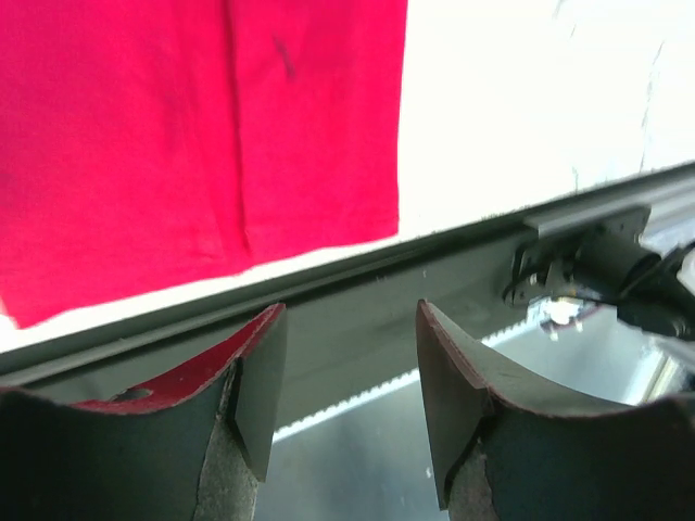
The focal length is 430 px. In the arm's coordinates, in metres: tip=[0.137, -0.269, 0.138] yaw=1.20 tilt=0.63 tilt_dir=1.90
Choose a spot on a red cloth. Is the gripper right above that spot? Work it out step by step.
Red cloth: pixel (187, 140)
Going straight down, the gripper lands at: (243, 204)
Error right in the picture: about -0.024 m
Error up in the picture: about 0.040 m
Picture right, in the arm's axes = (cos(yaw), sin(yaw)) = (cos(1.20), sin(1.20)) = (0.362, 0.932)
Picture up, in the arm's axes = (-sin(yaw), cos(yaw)) = (-0.932, 0.362)
Move = error right * picture right + error up * picture up = -0.024 * (0.362, 0.932) + 0.040 * (-0.932, 0.362) = (-0.046, -0.008) m
Target = tip + move = (0.137, -0.269) + (-0.046, -0.008) = (0.091, -0.277) m
Length of the move = sqrt((-0.046)^2 + (-0.008)^2) = 0.047 m
Lined up (within 0.02 m)? 0.047 >= 0.02, so no
